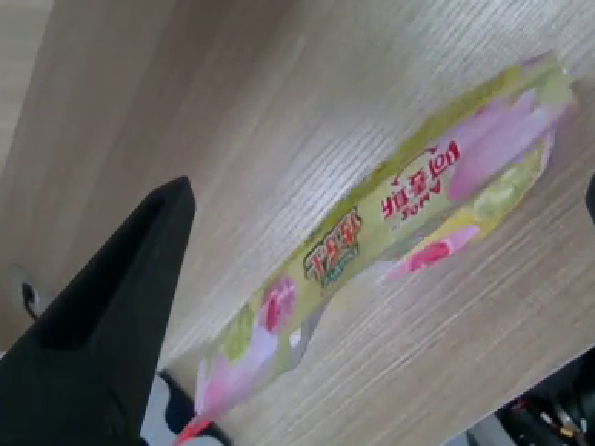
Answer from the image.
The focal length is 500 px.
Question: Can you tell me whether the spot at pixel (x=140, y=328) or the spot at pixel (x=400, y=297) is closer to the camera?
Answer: the spot at pixel (x=140, y=328)

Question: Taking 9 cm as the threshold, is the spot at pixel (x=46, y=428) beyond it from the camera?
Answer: no

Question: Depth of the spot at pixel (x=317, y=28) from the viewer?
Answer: ~33.1 cm

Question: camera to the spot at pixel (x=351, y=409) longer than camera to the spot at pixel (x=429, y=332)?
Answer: yes

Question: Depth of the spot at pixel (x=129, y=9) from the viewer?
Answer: ~41.7 cm

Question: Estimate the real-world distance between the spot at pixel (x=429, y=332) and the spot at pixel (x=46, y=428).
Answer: ~30.3 cm

